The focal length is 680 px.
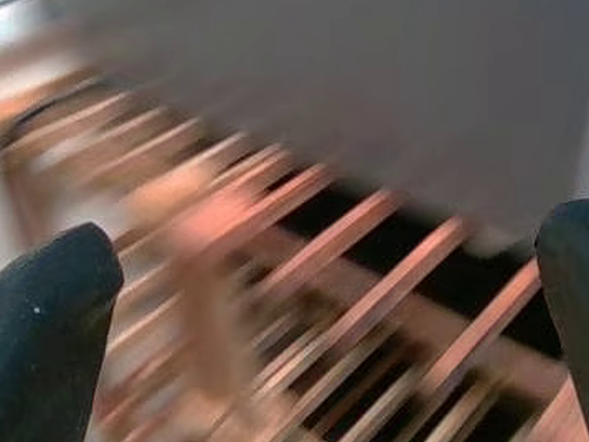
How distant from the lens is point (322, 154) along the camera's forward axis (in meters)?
0.42

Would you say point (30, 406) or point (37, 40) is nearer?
point (30, 406)

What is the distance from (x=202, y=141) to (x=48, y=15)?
0.16 metres

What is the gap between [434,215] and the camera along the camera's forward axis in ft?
1.21

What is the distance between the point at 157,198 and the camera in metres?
0.41

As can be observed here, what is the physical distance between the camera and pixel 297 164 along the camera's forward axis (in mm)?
438

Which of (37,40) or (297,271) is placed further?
(37,40)

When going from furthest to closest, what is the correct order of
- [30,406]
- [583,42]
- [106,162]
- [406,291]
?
[106,162] → [406,291] → [583,42] → [30,406]

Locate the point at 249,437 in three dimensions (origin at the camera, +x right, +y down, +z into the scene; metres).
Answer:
(-0.032, 0.156, 0.487)

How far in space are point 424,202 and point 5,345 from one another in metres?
0.32

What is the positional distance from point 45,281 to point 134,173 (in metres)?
0.41

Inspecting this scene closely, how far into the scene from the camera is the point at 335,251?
36.2 cm

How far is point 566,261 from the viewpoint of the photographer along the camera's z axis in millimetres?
92

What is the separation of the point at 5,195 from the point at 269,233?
0.915ft

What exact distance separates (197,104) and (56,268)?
42.4cm

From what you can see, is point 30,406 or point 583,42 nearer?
point 30,406

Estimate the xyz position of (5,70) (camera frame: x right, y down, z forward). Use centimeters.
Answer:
(-22.3, -11.6, 51.0)

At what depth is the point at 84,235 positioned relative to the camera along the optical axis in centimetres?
9.6

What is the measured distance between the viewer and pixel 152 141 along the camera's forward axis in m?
0.50

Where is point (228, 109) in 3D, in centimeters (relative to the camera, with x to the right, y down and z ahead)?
(-4.6, -7.8, 47.0)

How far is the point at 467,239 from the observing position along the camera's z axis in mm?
359

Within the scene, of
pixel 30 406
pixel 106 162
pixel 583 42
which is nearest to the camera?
pixel 30 406
